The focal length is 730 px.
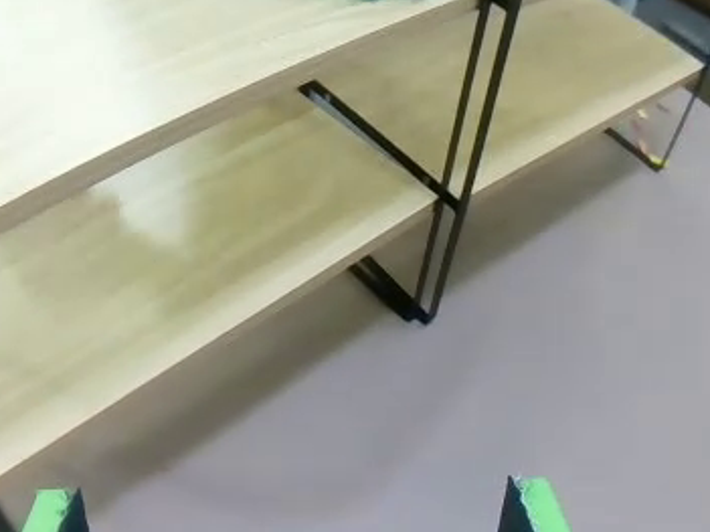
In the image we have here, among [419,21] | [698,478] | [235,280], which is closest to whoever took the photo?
[419,21]

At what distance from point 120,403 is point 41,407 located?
4.9 centimetres

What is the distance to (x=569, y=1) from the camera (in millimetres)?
778

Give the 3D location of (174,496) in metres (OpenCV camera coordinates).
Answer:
(-0.140, 0.182, 0.545)

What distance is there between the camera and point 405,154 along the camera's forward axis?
0.579 m

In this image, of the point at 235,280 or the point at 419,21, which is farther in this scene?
the point at 235,280

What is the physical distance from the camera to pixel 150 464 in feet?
1.839

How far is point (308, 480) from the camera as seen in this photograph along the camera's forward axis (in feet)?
1.863

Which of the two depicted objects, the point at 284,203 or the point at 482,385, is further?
the point at 482,385

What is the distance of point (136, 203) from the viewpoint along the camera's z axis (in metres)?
0.526

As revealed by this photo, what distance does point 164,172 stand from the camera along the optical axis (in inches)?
21.64

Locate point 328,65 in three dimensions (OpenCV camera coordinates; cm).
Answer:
(-1.2, -10.3, 36.7)

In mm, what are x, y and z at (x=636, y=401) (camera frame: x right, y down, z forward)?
(265, 123, 646)

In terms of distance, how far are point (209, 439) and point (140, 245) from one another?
0.180m

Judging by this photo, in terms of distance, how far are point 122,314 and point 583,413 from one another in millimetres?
410

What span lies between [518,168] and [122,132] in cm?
36.5

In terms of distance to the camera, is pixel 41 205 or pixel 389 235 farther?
pixel 389 235

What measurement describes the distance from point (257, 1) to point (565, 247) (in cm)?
47.9

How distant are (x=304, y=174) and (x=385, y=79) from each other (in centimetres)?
14.6

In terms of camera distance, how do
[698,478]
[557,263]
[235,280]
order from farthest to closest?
[557,263]
[698,478]
[235,280]

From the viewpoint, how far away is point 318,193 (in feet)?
1.803

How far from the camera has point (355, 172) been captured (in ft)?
1.858

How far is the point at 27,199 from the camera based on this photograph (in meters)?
0.284
